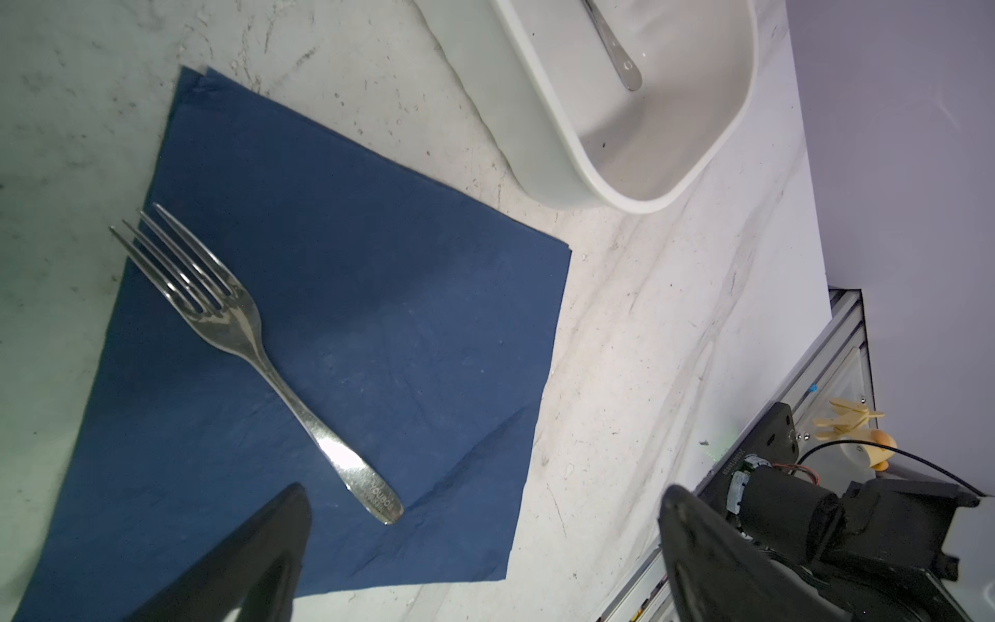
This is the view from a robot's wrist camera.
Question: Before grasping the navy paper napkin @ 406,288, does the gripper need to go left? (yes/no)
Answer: Yes.

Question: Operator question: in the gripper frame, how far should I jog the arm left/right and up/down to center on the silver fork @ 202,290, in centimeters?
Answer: Left by 11.3 centimeters, up by 3.0 centimeters.

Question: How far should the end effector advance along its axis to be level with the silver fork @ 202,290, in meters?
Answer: 0.069 meters.

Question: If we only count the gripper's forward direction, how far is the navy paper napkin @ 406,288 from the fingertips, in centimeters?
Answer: 10.4 centimeters.

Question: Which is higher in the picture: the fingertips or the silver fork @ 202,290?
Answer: The silver fork @ 202,290.

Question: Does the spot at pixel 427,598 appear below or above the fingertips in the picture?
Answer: Below.

